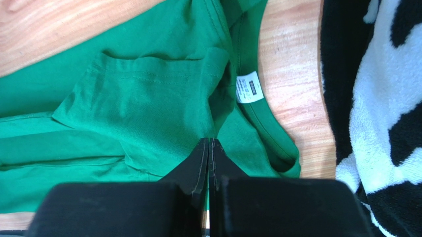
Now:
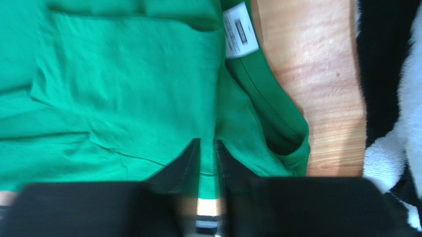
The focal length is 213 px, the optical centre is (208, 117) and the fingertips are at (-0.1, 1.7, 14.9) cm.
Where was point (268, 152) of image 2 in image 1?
[271, 170]
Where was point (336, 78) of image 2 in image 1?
[313, 118]
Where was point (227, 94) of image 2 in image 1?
[240, 128]
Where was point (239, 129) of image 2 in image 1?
[249, 153]
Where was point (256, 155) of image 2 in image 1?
[262, 172]
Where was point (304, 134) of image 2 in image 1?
[296, 156]
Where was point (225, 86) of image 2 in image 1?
[239, 123]
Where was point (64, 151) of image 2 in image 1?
[93, 172]
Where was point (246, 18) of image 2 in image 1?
[256, 80]
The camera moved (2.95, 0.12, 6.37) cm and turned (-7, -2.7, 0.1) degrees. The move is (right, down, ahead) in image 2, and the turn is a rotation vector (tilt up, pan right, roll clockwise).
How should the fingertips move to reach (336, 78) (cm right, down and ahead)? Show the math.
Same point in image 1: (313, 118)
Lens distortion: small
Corrected for the turn = (313, 118) rotated by (7, 2.7, -0.1) degrees = (327, 91)
Parallax in y = 91 - 78 = 13 px
Pixels from centre = 91 - 117 = -26 px
Depth = (focal length * move down - pixels from centre * move ahead) / parallax = (213 * 0.12 - (-26) * 6.37) / 13 = (25.56 - (-165.62)) / 13 = 191.18 / 13 = 14.7 cm
Right of the camera = (x - centre x) * depth / focal length = (336 - 208) * 14.7 / 213 = 8.8 cm
Down from the camera = (y - centre y) * depth / focal length = (78 - 117) * 14.7 / 213 = -2.7 cm
Offset = (right, down, depth) - fingertips = (8.8, -2.7, 14.7) - (-0.1, 1.7, 14.9) = (8.9, -4.4, -0.2) cm
Between the fingers? no
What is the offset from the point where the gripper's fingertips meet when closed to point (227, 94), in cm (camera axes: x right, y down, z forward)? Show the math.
Same point in image 1: (240, 128)
Lens distortion: small
Corrected for the turn = (240, 128) rotated by (7, 2.7, -0.1) degrees = (250, 102)
Parallax in x = 250 - 227 = 23 px
Pixels from centre = 250 - 208 = 42 px
Depth = (focal length * move right - pixels from centre * move ahead) / parallax = (213 * 2.95 - 42 * 6.37) / 23 = (628.35 - 267.54) / 23 = 360.81 / 23 = 15.7 cm
Right of the camera = (x - centre x) * depth / focal length = (227 - 208) * 15.7 / 213 = 1.4 cm
Down from the camera = (y - centre y) * depth / focal length = (94 - 117) * 15.7 / 213 = -1.7 cm
Offset = (right, down, depth) - fingertips = (1.4, -1.7, 15.7) - (-0.1, 1.7, 14.9) = (1.5, -3.4, 0.8) cm
Between the fingers? no
